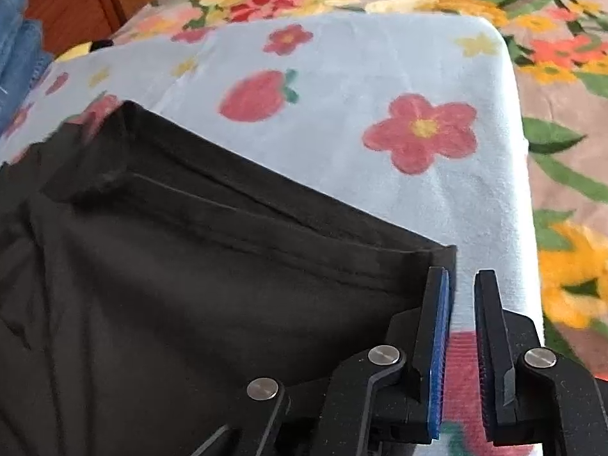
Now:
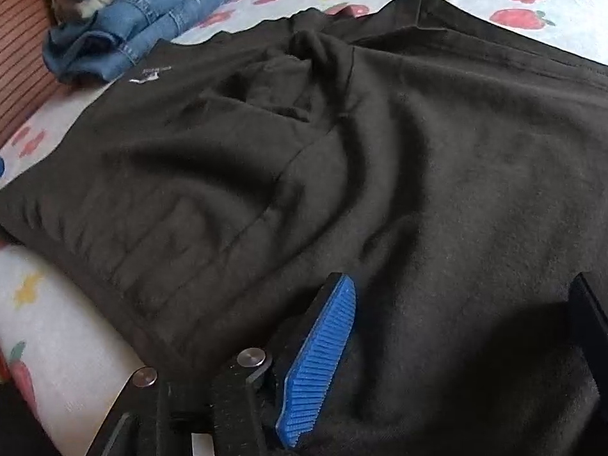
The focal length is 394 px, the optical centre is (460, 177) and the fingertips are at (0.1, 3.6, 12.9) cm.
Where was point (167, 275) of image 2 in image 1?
out of view
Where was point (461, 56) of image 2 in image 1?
[150, 217]
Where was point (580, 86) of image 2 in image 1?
[269, 265]
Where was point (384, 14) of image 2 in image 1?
[94, 148]
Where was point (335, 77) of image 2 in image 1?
[44, 276]
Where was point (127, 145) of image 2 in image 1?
out of view
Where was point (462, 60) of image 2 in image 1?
[150, 225]
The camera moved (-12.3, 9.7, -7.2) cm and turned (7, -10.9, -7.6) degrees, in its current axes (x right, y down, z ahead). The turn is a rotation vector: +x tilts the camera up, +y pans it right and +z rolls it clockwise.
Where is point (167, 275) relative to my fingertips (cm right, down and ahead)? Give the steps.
Match in image 1: out of view, so can't triangulate
Depth ≈ 11.8 cm
Right of the camera ≈ -11.3 cm
Down from the camera ≈ 3.8 cm
Offset = (right, down, depth) - fingertips = (-11.3, 3.8, 11.8) - (0.1, 3.6, 12.9) = (-11.4, 0.2, -1.1) cm
If I closed now, would that point be between the fingertips? no
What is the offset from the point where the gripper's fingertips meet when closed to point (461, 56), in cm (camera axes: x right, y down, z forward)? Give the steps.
Match in image 1: (150, 217)
Lens distortion: too large to triangulate
Depth ≈ 23.8 cm
Right of the camera ≈ 0.0 cm
Down from the camera ≈ -7.6 cm
Offset = (right, down, depth) - fingertips = (0.0, -7.6, 23.8) - (0.1, 3.6, 12.9) = (-0.1, -11.2, 10.9) cm
If I closed now, would that point be between the fingertips? no
